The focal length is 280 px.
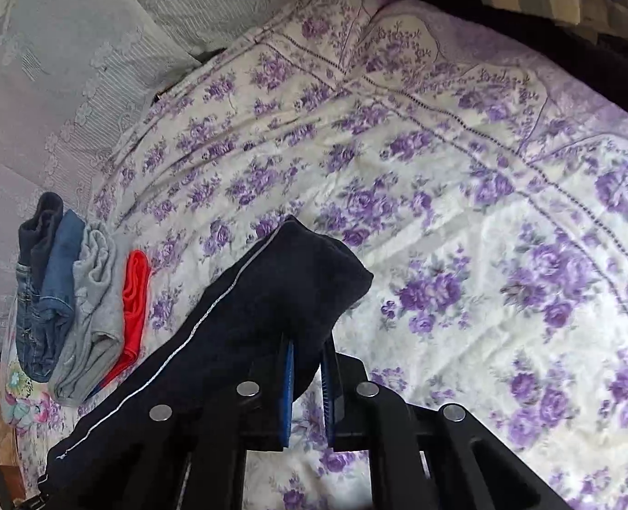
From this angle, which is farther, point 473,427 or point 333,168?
point 333,168

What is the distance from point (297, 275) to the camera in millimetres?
181

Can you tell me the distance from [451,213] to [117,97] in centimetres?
56.2

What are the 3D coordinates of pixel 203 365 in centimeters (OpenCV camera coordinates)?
(-6.7, 6.7, 15.4)

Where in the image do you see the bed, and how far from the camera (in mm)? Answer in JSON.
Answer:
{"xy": [489, 235], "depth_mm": 168}

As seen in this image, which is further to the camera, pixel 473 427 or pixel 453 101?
pixel 453 101

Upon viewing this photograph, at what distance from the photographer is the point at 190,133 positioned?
394 millimetres

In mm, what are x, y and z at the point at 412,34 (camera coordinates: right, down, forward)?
(151, -335, 313)

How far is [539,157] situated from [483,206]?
8.5cm

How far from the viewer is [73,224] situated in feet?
0.820

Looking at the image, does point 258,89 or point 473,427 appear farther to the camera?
point 258,89

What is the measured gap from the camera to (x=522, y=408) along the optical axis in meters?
0.105

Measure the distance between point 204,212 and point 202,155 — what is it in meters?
0.114

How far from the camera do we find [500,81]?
0.244m

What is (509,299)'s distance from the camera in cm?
14.1

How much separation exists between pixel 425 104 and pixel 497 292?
0.805ft

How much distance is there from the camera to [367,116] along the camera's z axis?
316 millimetres

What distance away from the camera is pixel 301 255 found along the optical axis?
191mm
